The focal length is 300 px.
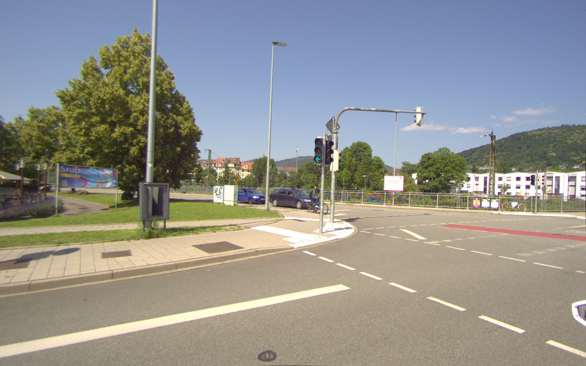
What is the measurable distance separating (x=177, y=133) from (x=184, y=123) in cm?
205

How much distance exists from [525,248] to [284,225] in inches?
274

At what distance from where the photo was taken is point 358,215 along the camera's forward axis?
16.8 metres

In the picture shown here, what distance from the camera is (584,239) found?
969cm

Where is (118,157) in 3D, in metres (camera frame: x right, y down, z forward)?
(-12.79, -1.91, 21.72)

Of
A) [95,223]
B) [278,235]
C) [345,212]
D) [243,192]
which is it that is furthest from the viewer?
[243,192]

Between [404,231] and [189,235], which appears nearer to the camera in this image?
[189,235]

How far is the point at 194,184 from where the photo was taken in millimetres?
48970

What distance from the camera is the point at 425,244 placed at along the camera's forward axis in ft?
26.4

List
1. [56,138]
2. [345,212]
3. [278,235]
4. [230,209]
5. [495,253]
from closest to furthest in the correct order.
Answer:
1. [495,253]
2. [278,235]
3. [230,209]
4. [345,212]
5. [56,138]

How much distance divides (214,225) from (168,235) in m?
1.81

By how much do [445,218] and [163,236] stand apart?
44.7ft

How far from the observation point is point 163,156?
70.1ft

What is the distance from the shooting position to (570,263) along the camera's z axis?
6.40 meters

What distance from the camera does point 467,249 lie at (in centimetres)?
758

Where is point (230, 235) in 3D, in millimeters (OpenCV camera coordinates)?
(-1692, 1268, 7917)

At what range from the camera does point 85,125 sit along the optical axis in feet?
63.4

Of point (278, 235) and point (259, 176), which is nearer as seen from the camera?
point (278, 235)

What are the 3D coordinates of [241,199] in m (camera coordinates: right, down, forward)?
(-4.86, 1.21, 27.41)

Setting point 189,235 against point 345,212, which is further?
point 345,212

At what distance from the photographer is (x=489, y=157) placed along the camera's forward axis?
34.5m

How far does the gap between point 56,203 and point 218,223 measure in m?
18.3

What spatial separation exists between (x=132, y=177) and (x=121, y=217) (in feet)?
40.4
